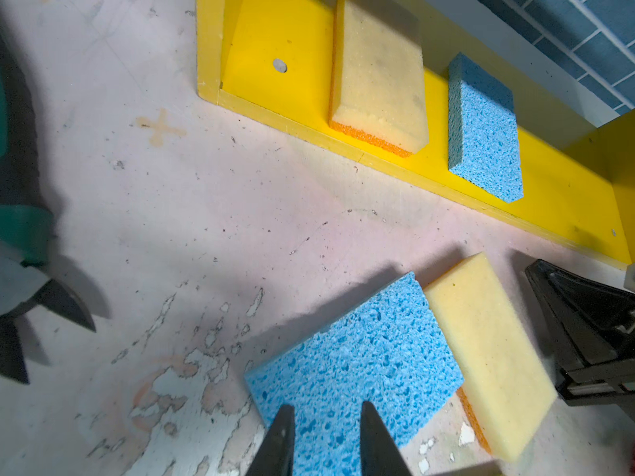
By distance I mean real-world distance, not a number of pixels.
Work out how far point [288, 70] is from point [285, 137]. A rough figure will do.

4cm

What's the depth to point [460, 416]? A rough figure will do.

18cm

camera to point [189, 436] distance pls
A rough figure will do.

12cm

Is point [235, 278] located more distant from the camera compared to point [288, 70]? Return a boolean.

False

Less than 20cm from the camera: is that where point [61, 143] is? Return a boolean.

True

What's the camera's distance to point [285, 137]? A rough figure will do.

19cm

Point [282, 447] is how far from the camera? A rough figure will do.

7cm

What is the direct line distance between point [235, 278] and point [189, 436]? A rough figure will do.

7cm

